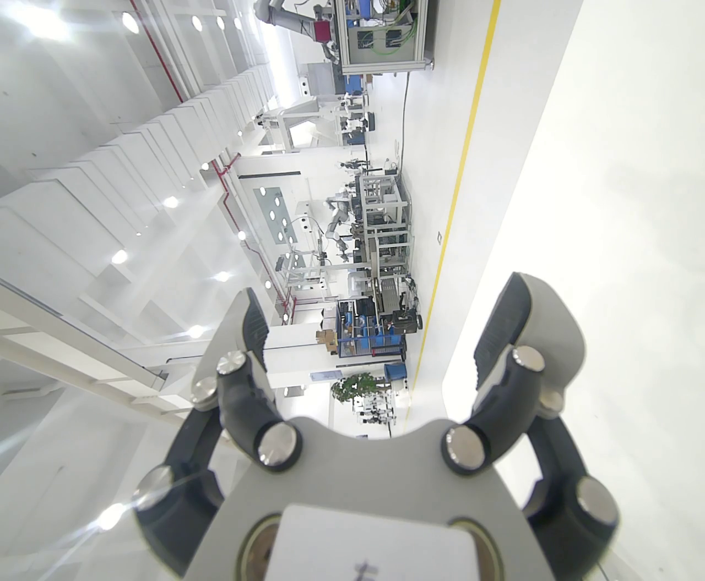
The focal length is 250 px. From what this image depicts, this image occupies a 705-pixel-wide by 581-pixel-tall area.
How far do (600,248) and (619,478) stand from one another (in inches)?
8.57

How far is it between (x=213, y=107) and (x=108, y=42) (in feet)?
4.10

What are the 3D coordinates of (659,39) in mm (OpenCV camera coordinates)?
(200, -162, 168)

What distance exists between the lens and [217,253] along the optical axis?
5.44 m

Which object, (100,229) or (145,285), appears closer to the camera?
(100,229)

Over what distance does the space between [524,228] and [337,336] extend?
5.37m

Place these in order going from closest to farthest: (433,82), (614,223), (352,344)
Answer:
1. (614,223)
2. (433,82)
3. (352,344)

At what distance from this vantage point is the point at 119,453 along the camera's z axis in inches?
148.88

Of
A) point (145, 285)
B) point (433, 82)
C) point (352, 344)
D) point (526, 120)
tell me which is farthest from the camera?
point (352, 344)

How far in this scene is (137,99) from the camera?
3507 mm

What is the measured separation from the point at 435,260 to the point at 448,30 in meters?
2.25

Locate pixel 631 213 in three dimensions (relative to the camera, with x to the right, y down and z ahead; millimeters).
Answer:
(211, -48, 201)

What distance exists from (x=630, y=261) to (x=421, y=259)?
11.927ft

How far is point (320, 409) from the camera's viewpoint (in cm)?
635.1

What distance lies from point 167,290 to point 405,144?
191.81 inches

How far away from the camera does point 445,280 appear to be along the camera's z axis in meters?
2.85

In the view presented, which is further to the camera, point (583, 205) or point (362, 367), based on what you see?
point (362, 367)

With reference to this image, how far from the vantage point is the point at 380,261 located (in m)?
4.59

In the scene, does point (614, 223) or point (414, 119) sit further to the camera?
point (414, 119)

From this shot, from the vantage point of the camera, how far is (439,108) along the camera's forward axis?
8.465 ft

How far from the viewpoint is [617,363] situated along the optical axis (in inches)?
8.84

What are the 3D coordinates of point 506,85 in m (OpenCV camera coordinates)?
(0.829, -1.164, 1.532)

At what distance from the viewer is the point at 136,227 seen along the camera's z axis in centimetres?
310.5
